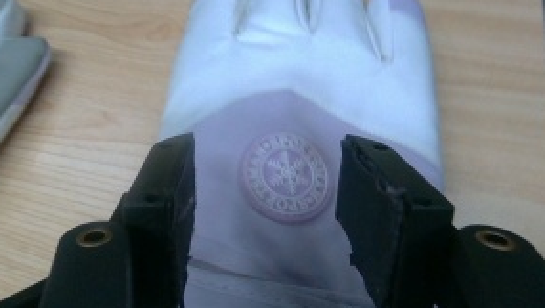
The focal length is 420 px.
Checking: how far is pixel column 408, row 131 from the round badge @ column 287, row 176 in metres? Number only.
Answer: 0.047
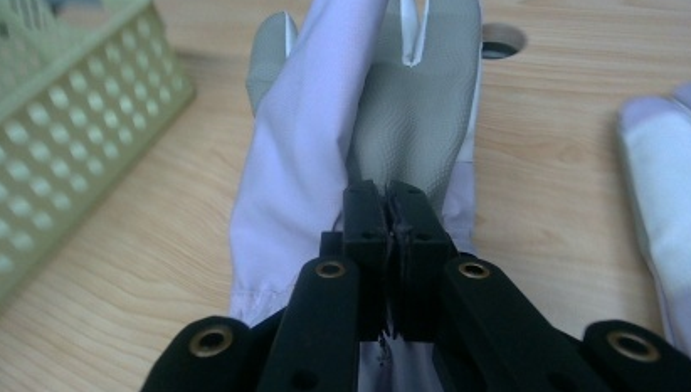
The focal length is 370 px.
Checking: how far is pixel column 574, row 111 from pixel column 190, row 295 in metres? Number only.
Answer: 0.256
